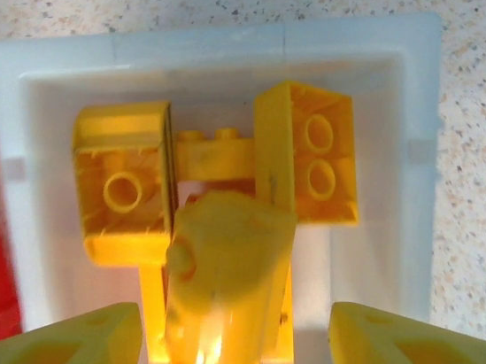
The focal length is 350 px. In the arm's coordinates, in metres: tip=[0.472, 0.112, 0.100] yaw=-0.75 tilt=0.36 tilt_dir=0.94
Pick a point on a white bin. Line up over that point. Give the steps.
White bin: at (381, 62)
Going straight down, the gripper lands at: (234, 319)
Gap right in the image ≈ 0.039 m
Gap up in the image ≈ 0.067 m
Image right, in the arm's axes = (cos(yaw), sin(yaw)) = (cos(-0.75), sin(-0.75)) = (0.732, -0.682)
Image up, in the arm's axes = (-sin(yaw), cos(yaw)) = (0.682, 0.732)
Move = gap right × image right + gap up × image up = 0.039 × (0.732, -0.682) + 0.067 × (0.682, 0.732) = (0.074, 0.022) m
New position = tip + move = (0.472, 0.112) + (0.074, 0.022) = (0.546, 0.134) m
Length of the move = √(0.074² + 0.022²) = 0.077 m
Lined up to begin with (within 0.02 m)? 0.077 ≥ 0.02, so no
